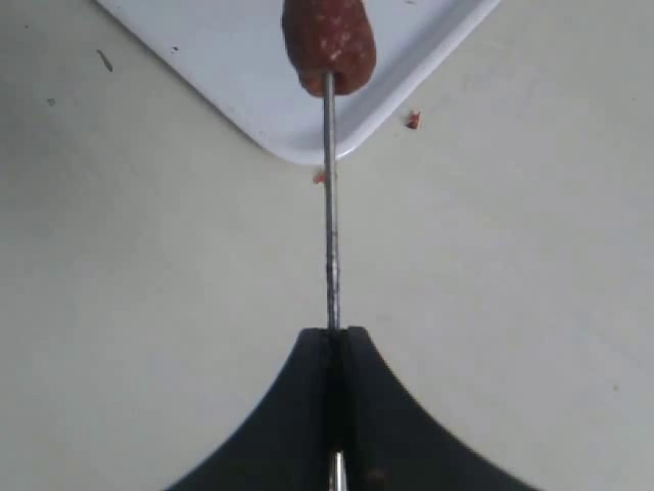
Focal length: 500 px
* **range to the surface at (455, 140) (inches):** 9.3
* **the surface at (302, 208) depth estimate (inches):** 9.0
* **farther from camera (the surface at (203, 115) vs the surface at (77, 456)):** surface at (203, 115)
* **lens-to-surface at (108, 469) distance (inches):** 8.0
